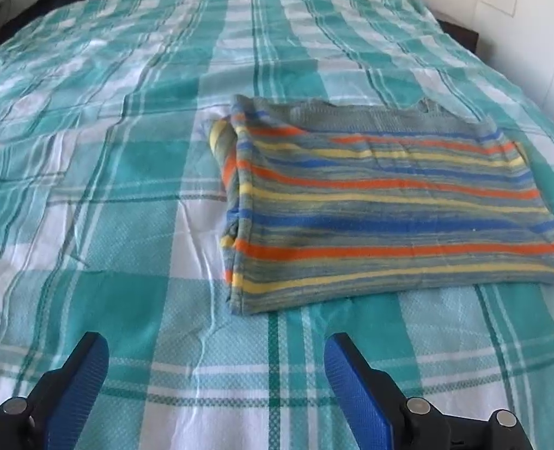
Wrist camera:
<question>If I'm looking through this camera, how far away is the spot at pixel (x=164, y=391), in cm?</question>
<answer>Roughly 17.9 centimeters.</answer>
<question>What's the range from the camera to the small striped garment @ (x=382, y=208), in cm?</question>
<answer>That's 27.8 centimeters.</answer>
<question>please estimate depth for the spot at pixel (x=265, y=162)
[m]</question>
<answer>Looks like 0.304 meters.</answer>
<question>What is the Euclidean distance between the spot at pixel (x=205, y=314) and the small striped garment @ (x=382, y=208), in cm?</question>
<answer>That's roughly 16.8 centimeters.</answer>
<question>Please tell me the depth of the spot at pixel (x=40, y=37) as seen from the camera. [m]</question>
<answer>0.874 meters, roughly.</answer>
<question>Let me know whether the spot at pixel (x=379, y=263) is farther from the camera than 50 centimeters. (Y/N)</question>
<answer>N</answer>
